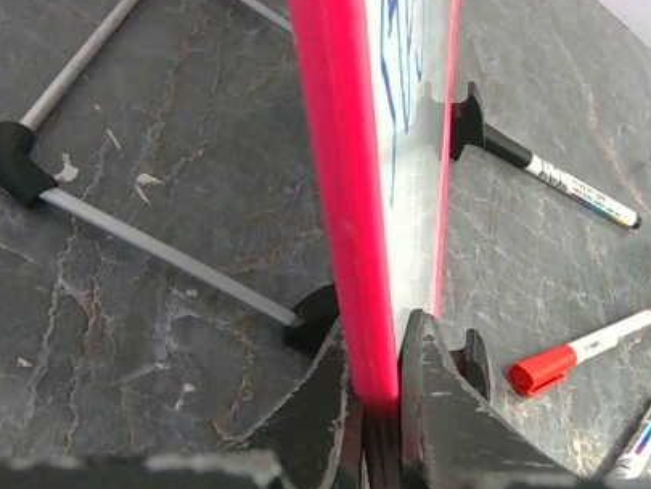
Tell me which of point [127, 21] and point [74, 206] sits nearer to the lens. point [74, 206]
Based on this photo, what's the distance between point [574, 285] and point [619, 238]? 8.4 cm
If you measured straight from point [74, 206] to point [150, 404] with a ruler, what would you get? 6.1 cm
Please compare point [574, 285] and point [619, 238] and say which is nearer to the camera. point [574, 285]
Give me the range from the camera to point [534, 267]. 33.8 cm
